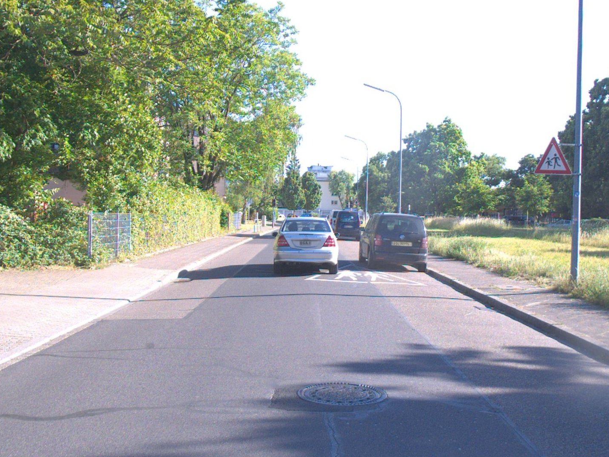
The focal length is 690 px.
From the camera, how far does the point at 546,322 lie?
35.0 ft

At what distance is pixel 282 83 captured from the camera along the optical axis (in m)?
40.8

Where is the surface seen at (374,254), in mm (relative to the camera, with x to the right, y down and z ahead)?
(2044, 729, 20013)

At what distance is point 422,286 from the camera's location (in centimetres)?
1615

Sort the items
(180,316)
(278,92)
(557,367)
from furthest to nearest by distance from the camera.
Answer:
(278,92)
(180,316)
(557,367)

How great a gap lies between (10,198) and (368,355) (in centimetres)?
1259

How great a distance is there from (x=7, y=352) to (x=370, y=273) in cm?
1204

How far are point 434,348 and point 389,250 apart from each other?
11511mm

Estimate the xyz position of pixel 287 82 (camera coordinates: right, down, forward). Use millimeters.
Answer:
(-947, -7946, 39217)

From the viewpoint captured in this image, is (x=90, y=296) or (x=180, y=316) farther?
(x=90, y=296)

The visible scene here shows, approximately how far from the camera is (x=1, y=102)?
15018 millimetres

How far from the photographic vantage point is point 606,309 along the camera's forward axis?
11.8 m

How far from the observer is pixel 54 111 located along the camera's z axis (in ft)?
59.4

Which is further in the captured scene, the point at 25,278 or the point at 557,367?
the point at 25,278

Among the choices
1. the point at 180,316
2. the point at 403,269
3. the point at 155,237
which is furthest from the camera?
the point at 155,237

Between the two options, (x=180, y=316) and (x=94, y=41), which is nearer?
(x=180, y=316)

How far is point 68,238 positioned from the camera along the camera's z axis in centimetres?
1714

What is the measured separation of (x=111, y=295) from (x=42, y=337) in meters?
4.48

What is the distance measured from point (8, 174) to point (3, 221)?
1.05 metres

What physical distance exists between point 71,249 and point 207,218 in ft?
66.2

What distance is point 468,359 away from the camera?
307 inches

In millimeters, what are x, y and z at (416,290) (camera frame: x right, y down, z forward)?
(2424, 1280, 14980)

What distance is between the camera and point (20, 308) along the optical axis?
11.3 meters
